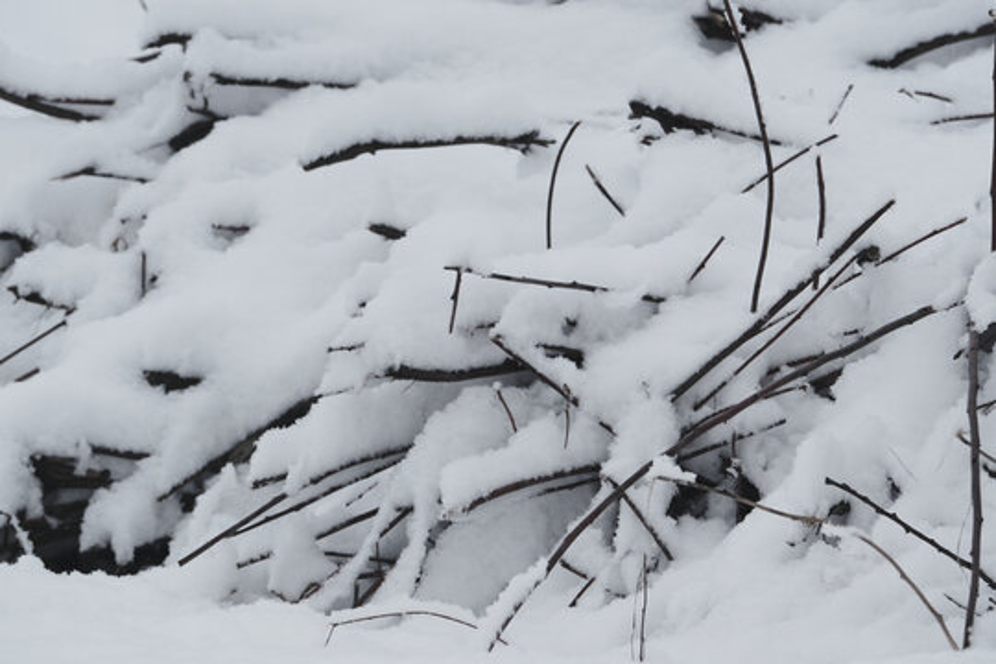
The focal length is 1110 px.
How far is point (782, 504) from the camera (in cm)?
216.6
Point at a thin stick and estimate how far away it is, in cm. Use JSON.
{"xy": [976, 486], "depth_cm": 174.9}
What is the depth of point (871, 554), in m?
2.028
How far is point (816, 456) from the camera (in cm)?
217.1
